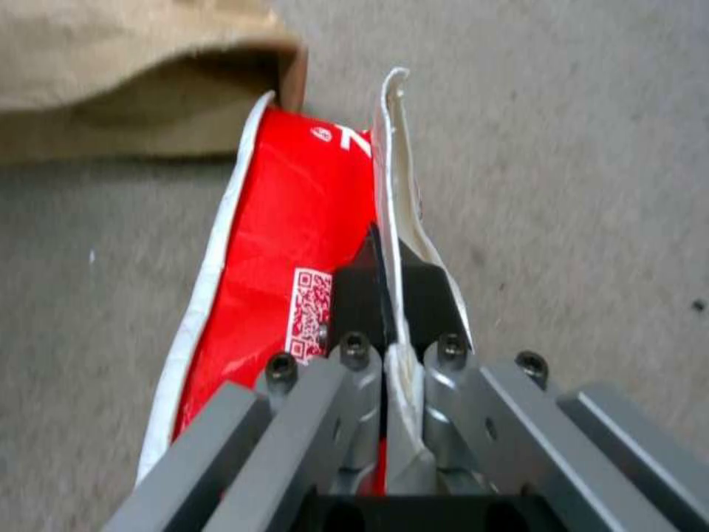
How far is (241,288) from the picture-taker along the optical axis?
0.124 m

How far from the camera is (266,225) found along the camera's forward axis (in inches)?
5.30

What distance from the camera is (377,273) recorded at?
117 millimetres
